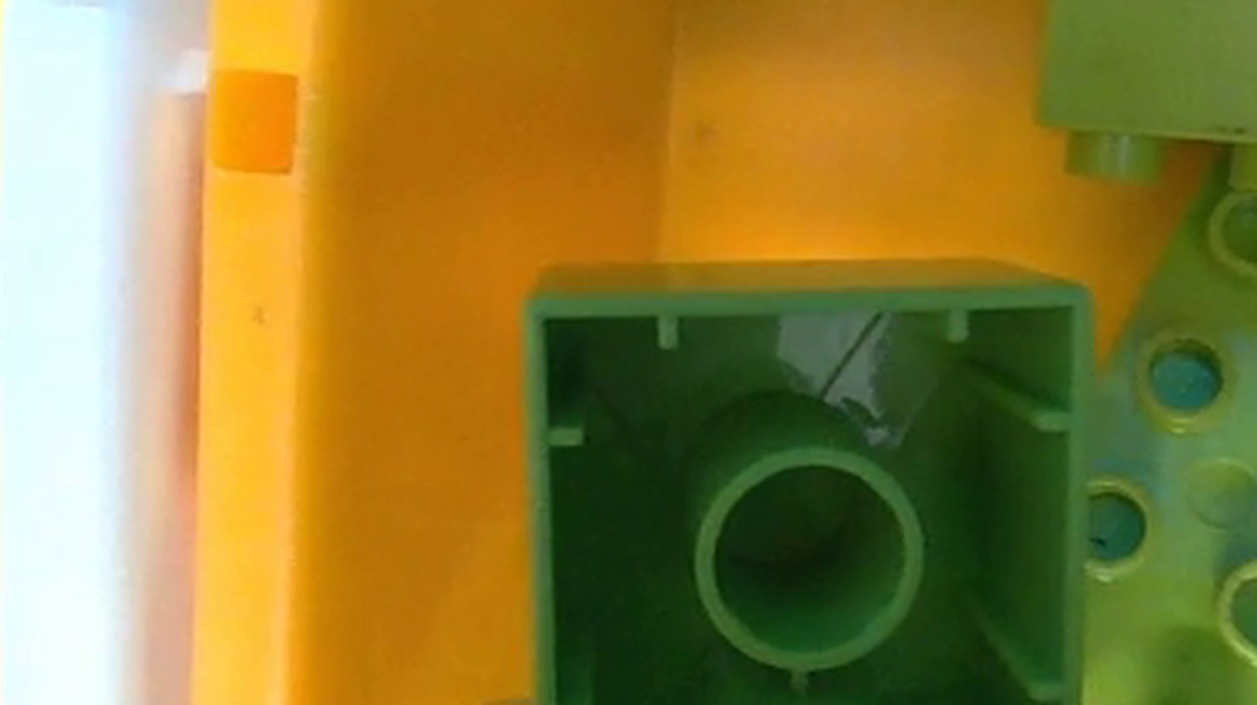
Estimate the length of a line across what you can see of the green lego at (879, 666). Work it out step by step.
True span ≈ 3.1 cm
Opposite edges: (543, 666), (1079, 666)
Apparent span = 1079 - 543 = 536 px
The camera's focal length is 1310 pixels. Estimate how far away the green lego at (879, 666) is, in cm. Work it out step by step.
Depth = focal length * true span / apparent span = 1310 * 3.1 / 536 = 7.6 cm
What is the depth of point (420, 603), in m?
0.109
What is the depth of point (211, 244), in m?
0.091
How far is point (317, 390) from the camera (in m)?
0.092
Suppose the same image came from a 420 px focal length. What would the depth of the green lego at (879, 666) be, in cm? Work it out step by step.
Depth = focal length * true span / apparent span = 420 * 3.1 / 536 = 2.4 cm
